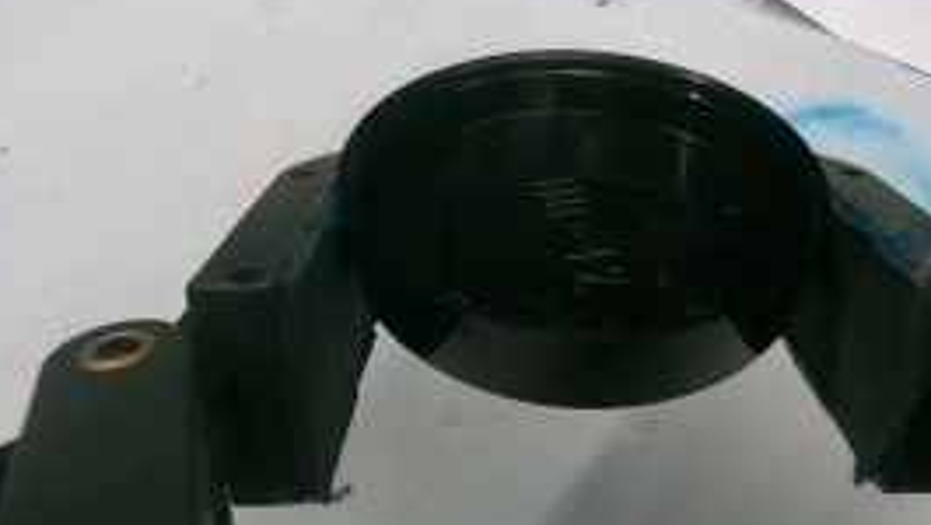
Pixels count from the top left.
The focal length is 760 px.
> Is the black cap at (586,222) small enough across to fit a 9cm opening? Answer yes or no.
yes
> Distance of the black cap at (586,222) from the lens? Give it in cm.
9.5cm
